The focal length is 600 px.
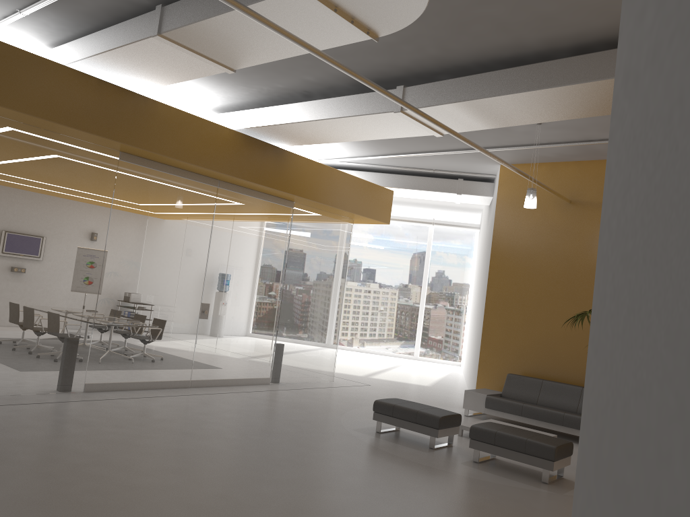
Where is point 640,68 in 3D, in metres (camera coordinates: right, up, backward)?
(1.31, 0.84, -2.64)

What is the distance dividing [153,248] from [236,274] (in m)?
1.61

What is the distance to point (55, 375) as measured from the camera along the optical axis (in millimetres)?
7659

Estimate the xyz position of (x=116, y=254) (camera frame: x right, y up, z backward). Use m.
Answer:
(-3.15, 0.06, -8.22)

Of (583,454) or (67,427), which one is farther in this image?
(67,427)

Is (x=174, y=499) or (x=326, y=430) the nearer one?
(x=174, y=499)

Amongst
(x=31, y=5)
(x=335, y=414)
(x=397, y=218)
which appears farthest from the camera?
(x=397, y=218)

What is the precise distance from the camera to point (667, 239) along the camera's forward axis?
207 centimetres

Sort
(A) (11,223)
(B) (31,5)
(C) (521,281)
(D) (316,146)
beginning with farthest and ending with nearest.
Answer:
1. (D) (316,146)
2. (C) (521,281)
3. (A) (11,223)
4. (B) (31,5)

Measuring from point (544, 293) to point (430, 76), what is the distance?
187 inches

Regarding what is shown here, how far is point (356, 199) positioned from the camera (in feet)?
37.3

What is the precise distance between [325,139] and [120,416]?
4820 millimetres

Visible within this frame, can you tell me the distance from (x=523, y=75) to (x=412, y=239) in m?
13.2

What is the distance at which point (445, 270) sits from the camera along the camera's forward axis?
1912 centimetres

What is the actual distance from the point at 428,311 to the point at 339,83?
39.8 feet

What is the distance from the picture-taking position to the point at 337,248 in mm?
11770

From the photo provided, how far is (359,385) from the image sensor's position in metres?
11.8

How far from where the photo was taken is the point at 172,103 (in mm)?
9611

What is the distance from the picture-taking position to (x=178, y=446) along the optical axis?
597 cm

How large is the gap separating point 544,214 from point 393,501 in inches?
268

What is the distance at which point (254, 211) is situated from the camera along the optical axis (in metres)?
10.1

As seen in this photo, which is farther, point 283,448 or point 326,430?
point 326,430

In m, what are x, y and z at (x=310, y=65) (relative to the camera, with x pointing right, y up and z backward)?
(-0.42, 2.41, -7.46)
